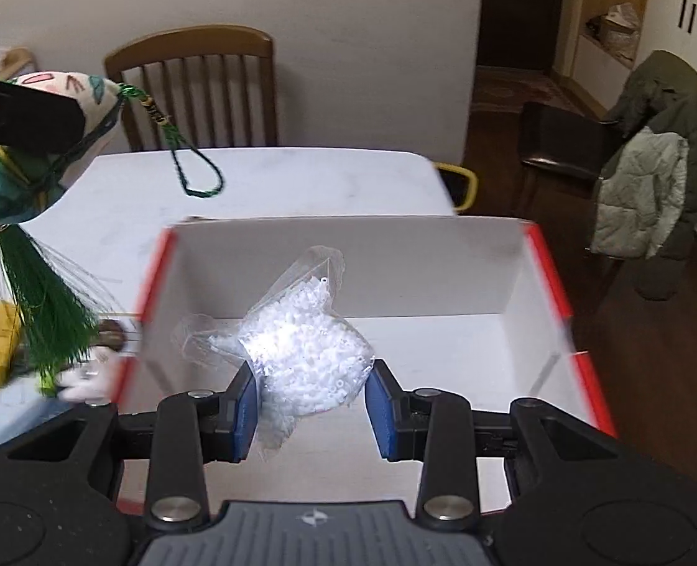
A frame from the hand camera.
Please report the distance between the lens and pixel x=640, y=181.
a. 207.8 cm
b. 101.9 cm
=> b
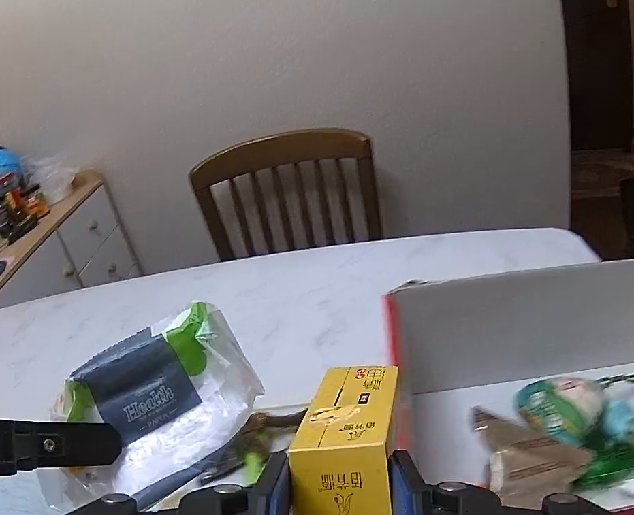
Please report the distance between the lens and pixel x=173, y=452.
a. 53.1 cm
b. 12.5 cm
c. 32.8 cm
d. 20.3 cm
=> d
